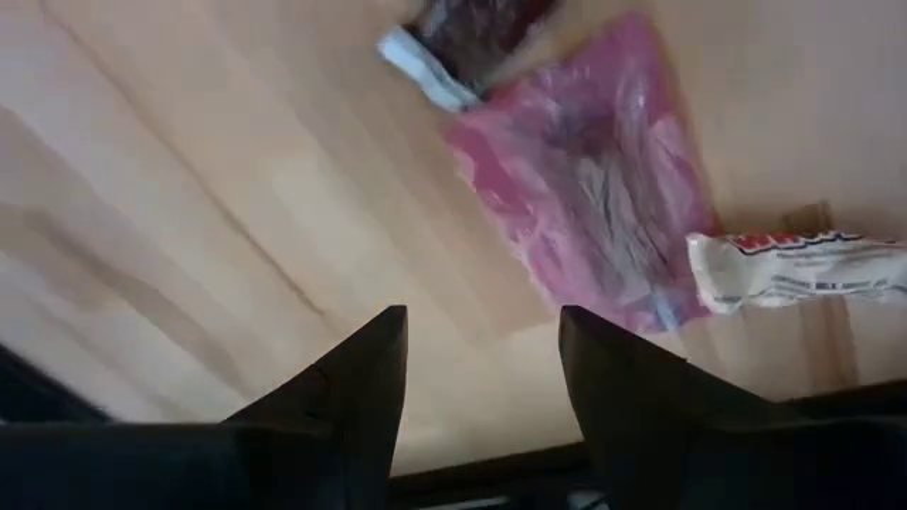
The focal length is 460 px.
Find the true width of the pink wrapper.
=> approx. 0.063 meters
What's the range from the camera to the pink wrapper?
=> approx. 0.134 meters
